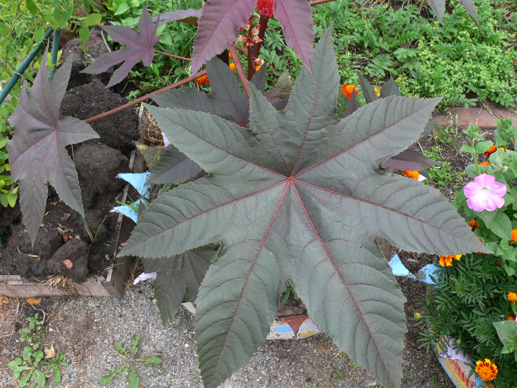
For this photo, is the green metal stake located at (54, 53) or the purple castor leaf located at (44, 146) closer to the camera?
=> The purple castor leaf is in front.
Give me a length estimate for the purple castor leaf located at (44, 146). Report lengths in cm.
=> Estimated 25.4 cm.
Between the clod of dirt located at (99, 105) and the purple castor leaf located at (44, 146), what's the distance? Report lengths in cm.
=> I'd say 29.4 cm.
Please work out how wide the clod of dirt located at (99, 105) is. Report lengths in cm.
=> About 12.5 cm, judging by the image.
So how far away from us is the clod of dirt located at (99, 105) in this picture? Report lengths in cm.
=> That's 82.6 cm.
